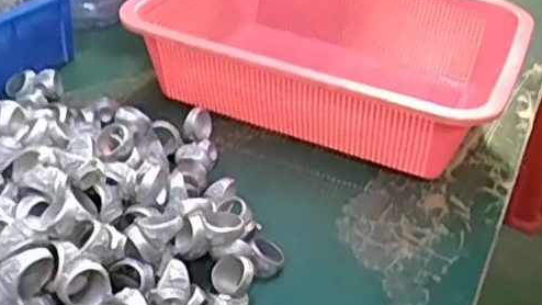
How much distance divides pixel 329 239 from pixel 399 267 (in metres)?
0.051

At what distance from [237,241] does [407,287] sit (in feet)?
0.374

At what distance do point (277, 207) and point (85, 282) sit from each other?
0.165 m

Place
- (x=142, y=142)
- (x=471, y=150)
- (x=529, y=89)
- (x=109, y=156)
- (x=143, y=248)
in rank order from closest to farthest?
(x=143, y=248)
(x=109, y=156)
(x=142, y=142)
(x=471, y=150)
(x=529, y=89)

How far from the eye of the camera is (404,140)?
490 millimetres

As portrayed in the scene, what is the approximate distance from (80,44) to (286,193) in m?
0.280

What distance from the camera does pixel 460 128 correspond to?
0.455 meters

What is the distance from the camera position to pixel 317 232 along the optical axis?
475 millimetres

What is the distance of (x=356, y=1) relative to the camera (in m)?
0.651

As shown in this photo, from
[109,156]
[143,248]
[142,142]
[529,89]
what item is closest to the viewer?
[143,248]

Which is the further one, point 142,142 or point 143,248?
point 142,142

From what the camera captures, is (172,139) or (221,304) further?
(172,139)

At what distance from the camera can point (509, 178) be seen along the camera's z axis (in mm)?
542

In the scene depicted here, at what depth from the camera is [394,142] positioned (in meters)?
0.495

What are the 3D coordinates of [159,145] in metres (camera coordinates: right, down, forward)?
(-0.080, -0.005, 0.502)

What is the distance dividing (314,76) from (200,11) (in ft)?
0.677

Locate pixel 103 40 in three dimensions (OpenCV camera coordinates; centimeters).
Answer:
(-16.2, -10.9, 67.5)

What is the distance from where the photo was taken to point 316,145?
0.541m

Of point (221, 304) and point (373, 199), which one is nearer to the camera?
point (221, 304)

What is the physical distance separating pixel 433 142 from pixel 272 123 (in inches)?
5.10

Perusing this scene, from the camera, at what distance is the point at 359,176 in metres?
0.524

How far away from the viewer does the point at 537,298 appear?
4.536 ft

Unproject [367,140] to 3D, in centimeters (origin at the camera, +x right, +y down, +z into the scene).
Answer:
(7.1, -0.9, 51.0)
